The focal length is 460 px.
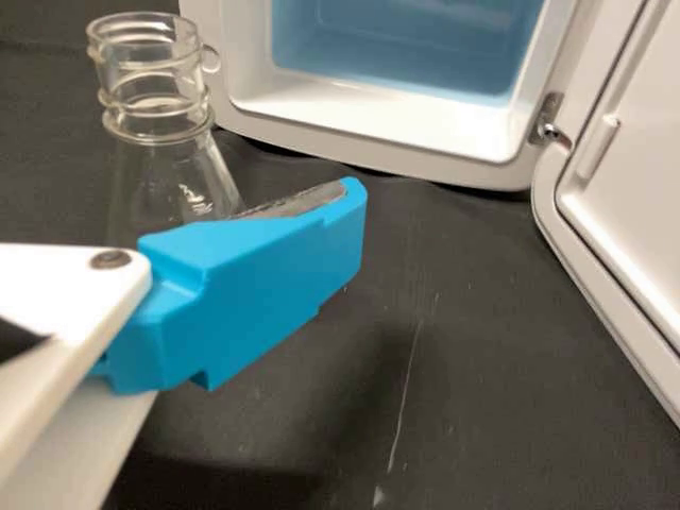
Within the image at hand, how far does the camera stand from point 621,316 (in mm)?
237

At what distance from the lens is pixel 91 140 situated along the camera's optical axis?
34.4cm

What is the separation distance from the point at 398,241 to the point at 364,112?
126 mm

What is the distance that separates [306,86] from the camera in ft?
1.270

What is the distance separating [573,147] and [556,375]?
131mm

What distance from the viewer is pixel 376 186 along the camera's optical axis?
333 millimetres

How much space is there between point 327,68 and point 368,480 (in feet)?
1.136

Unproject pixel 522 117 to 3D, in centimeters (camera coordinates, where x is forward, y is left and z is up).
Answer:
(31.8, -12.7, 9.4)

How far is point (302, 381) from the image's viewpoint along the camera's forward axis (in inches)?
8.40

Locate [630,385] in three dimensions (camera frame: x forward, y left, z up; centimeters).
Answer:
(22.7, -14.3, -6.3)

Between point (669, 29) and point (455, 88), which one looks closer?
point (669, 29)

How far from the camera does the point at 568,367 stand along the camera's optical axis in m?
0.232

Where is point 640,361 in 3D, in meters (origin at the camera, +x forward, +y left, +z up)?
(0.227, -0.148, -0.051)

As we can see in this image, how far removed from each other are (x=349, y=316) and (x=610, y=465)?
0.131m

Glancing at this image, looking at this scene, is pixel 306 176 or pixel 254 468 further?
pixel 306 176

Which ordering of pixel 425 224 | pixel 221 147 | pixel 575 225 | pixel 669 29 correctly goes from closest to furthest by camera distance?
pixel 669 29, pixel 575 225, pixel 425 224, pixel 221 147

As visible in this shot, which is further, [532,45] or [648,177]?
[532,45]

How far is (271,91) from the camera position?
0.373m

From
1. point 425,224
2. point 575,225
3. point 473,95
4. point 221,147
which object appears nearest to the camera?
point 575,225

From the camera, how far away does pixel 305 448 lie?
191 millimetres

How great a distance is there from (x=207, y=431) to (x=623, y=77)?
10.14 inches

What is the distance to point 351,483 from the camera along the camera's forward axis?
182mm

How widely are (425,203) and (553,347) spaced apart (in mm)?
128
